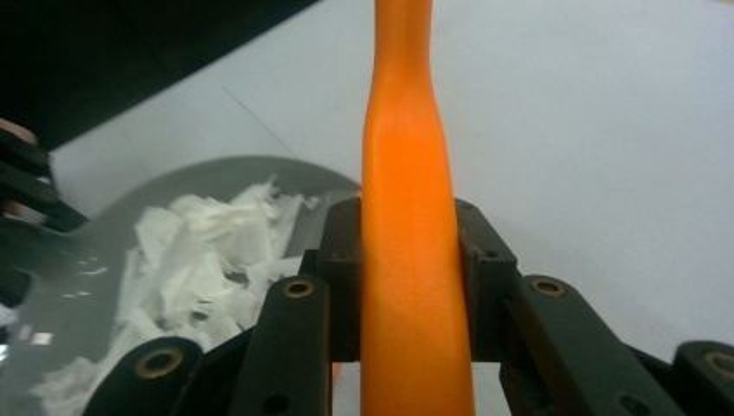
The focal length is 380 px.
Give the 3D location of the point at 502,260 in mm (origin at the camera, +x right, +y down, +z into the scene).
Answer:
(28, 10, 76)

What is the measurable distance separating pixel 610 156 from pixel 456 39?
0.16 meters

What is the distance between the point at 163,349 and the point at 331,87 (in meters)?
0.27

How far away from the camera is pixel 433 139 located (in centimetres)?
10.3

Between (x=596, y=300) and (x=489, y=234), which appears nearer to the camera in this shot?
(x=489, y=234)

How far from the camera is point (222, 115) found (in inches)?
12.14

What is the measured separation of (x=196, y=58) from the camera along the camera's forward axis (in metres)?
0.86

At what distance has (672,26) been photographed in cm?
25.6

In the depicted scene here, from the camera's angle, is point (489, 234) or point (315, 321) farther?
point (489, 234)

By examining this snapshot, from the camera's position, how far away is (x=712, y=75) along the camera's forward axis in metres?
0.22

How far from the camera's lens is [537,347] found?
2.39 inches

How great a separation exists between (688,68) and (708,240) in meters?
0.13

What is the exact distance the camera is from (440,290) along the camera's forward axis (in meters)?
0.08

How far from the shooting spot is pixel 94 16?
0.73 metres

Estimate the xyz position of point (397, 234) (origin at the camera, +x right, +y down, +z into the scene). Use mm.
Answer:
(7, 6, 87)

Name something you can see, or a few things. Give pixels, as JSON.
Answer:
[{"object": "pan", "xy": [73, 290]}]

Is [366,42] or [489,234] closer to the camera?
[489,234]

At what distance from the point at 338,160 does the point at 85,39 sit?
78.1cm
